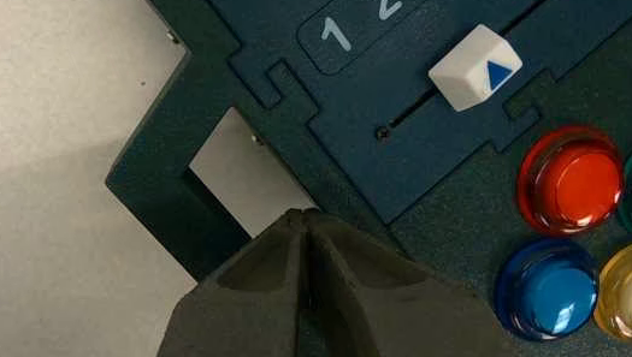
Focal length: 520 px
(1) I'm trying to figure out if the point at <64, 170> or the point at <408, 194> is closer to the camera. Which?
Solution: the point at <408, 194>
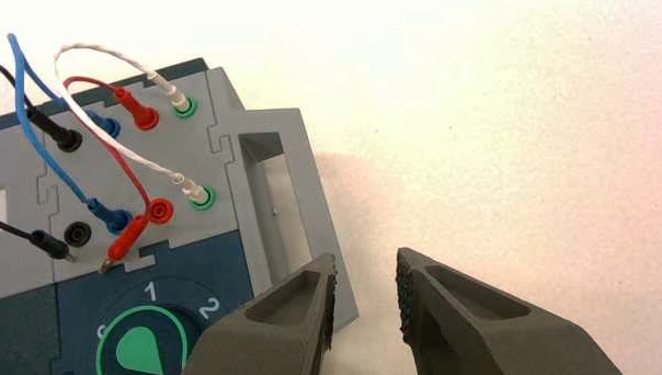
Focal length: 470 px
(2) I'm trying to figure out if the point at <67, 362> or the point at <526, 66> is closer to the camera. Which?
Solution: the point at <67, 362>
